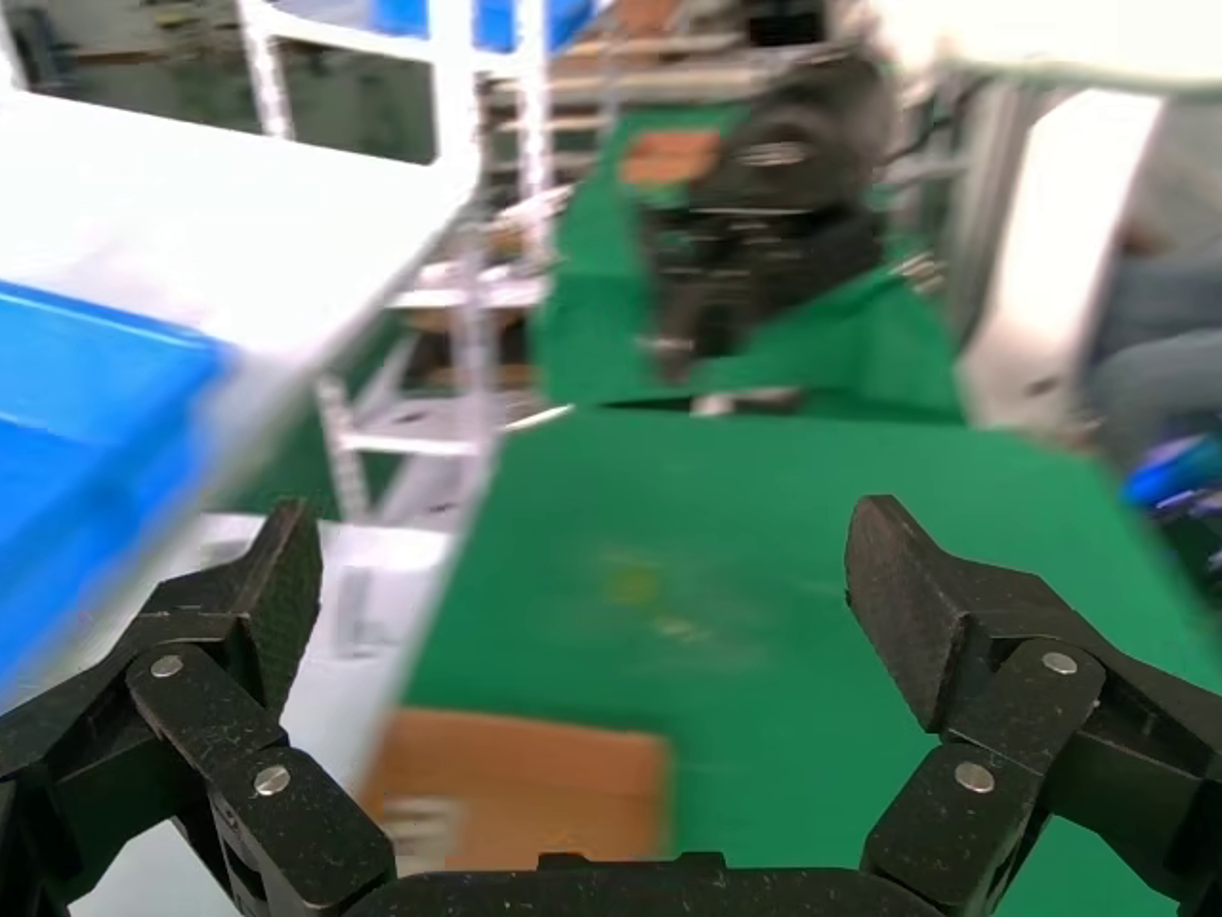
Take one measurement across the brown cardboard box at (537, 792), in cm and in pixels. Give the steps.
True span ~ 19.3 cm
Opposite edges: (365, 792), (665, 792)
Span in pixels = 665 - 365 = 300 px
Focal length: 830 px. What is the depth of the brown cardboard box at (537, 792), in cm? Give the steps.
Depth = focal length * true span / span in pixels = 830 * 19.3 / 300 = 53.4 cm
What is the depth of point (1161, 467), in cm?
188.0
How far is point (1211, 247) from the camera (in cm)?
268.7
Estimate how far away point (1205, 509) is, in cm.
192.3
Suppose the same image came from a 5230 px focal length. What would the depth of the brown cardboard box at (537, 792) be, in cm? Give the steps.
Depth = focal length * true span / span in pixels = 5230 * 19.3 / 300 = 336.5 cm
